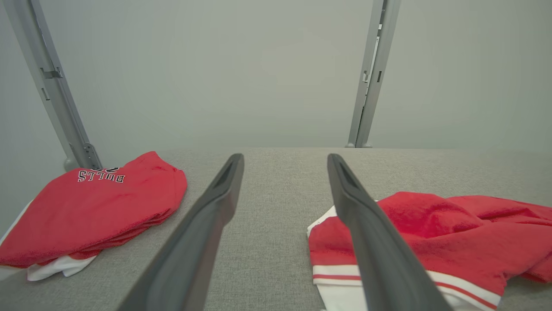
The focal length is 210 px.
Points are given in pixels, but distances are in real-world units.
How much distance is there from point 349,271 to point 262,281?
0.084 metres

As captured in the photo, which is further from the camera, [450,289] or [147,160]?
[147,160]

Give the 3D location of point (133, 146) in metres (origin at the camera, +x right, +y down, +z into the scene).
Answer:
(-0.529, -0.012, 0.772)

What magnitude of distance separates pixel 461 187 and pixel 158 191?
474mm

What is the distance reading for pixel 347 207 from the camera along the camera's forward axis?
0.081 meters

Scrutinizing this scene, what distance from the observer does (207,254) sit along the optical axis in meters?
0.066

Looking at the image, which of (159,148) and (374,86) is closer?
(374,86)

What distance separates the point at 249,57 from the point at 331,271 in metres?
0.612

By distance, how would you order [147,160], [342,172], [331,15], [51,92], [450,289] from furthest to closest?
1. [51,92]
2. [331,15]
3. [147,160]
4. [450,289]
5. [342,172]

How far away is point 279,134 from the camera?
2.514 ft

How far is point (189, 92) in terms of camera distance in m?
0.689

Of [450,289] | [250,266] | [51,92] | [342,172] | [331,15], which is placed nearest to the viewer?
[342,172]

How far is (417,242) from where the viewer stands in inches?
7.45

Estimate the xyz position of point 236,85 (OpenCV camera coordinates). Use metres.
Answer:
(-0.127, -0.208, 0.683)

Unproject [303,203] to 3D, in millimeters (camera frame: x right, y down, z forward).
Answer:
(40, 77, 300)

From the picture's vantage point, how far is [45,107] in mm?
554

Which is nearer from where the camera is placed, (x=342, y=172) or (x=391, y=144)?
(x=342, y=172)

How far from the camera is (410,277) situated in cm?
5.3

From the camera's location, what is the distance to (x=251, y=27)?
60.8cm

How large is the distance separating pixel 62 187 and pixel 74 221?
3.18 inches

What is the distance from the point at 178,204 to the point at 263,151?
213 mm

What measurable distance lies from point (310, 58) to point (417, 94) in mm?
389

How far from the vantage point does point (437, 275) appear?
0.176 m
